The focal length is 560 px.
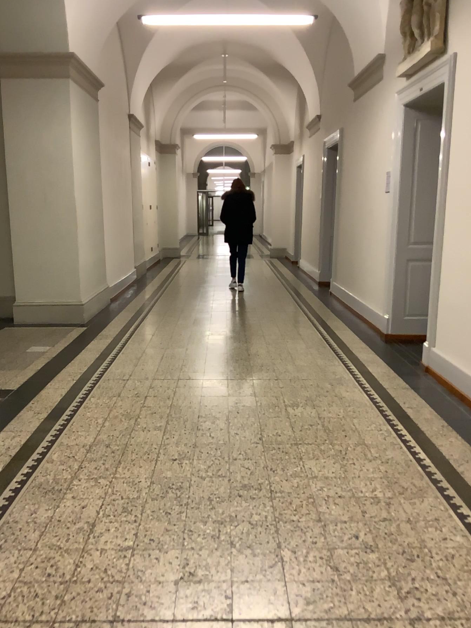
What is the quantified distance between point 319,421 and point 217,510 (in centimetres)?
124

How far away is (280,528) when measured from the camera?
241 centimetres

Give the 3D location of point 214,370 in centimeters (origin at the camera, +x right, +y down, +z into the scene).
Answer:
(-17, 47, 460)

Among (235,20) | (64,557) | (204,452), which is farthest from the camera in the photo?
(235,20)

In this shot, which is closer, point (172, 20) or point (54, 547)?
point (54, 547)

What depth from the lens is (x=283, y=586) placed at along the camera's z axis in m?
2.05

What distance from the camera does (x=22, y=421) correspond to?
3.57m

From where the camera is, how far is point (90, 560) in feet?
7.19

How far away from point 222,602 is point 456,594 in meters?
0.84

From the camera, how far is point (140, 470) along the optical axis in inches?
115

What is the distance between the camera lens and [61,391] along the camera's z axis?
4.09 meters

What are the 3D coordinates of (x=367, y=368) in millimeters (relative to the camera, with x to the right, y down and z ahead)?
(1113, 459, 4719)

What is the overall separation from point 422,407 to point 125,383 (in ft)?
7.12

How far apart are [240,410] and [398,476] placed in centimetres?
121

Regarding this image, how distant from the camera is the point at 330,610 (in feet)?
6.35

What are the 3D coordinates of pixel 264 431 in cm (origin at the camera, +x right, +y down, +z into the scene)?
(18, 72, 343)

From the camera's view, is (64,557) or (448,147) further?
(448,147)

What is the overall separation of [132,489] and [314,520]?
2.94 feet

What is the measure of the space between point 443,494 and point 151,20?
14.4 feet

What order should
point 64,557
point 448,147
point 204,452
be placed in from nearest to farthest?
point 64,557, point 204,452, point 448,147

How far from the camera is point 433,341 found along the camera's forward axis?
4.72m

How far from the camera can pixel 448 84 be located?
167 inches

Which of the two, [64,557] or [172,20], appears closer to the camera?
[64,557]
